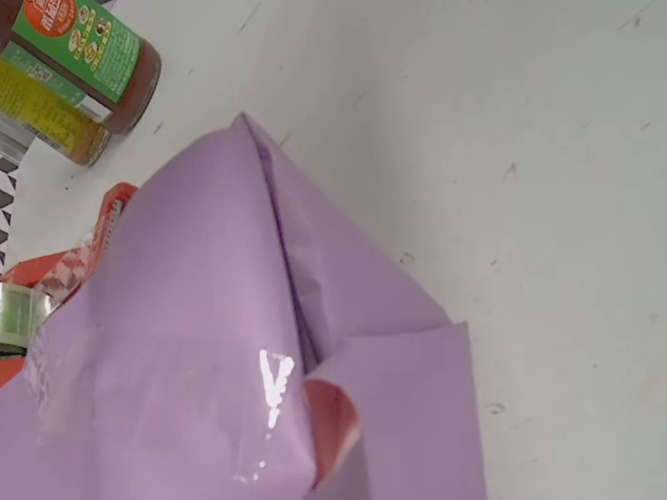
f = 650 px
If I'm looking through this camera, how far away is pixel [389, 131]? 225 millimetres
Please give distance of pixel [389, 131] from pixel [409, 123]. 7 millimetres
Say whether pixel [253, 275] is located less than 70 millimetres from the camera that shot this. No
